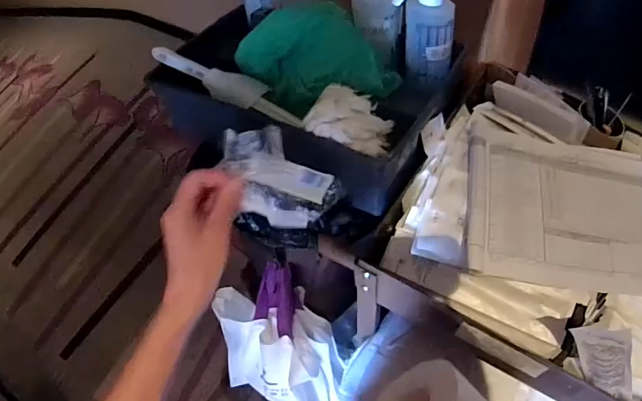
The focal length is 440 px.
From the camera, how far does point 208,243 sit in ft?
1.344

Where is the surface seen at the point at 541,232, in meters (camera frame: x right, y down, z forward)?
(0.241, 0.030, 0.440)

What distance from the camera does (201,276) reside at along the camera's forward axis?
0.404 meters

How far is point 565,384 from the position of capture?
0.411 m

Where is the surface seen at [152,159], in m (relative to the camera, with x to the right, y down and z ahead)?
(-0.754, -0.198, 1.880)

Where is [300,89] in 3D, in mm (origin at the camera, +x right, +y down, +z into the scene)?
(-25, -141, 547)

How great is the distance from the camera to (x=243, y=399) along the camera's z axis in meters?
1.408

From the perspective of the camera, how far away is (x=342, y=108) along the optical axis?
0.479 metres

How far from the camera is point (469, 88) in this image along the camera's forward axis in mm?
666

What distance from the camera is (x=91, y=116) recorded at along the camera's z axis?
1996 millimetres

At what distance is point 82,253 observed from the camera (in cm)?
166.5

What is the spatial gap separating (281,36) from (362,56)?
11.0 cm

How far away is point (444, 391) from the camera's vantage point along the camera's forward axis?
0.987 ft
